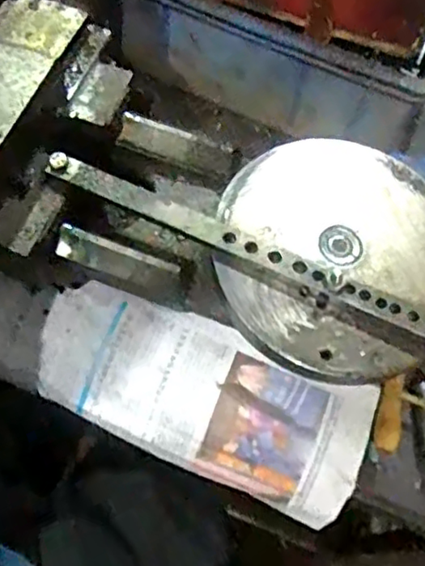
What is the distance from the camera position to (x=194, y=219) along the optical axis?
465mm

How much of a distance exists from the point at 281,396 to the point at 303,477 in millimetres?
64

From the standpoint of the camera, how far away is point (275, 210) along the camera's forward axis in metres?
0.479

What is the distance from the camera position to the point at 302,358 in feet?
1.462

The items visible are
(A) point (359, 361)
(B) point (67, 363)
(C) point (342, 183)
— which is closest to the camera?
(A) point (359, 361)

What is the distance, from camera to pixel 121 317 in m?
0.543

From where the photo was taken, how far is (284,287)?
0.458 m

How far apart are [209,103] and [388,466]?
40.6 centimetres

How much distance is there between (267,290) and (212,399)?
127 millimetres

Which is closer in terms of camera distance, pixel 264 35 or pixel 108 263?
pixel 108 263

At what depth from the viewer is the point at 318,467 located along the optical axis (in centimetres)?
52.7

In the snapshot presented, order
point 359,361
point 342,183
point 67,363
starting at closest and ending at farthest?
point 359,361, point 342,183, point 67,363

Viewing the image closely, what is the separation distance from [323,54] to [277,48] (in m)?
0.046

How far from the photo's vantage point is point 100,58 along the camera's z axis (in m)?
0.537

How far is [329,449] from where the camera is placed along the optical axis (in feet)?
1.729

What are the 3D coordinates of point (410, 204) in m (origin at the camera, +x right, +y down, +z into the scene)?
(0.156, -0.063, 0.492)

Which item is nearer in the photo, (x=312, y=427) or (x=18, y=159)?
(x=18, y=159)

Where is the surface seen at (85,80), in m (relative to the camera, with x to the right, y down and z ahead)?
(-0.112, -0.179, 0.521)

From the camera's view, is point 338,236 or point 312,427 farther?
point 312,427

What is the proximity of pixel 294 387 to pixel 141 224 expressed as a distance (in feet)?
0.607

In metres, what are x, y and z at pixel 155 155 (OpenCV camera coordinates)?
(-0.050, -0.113, 0.533)

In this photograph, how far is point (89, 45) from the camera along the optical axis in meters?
0.533

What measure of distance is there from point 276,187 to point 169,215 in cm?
9.1
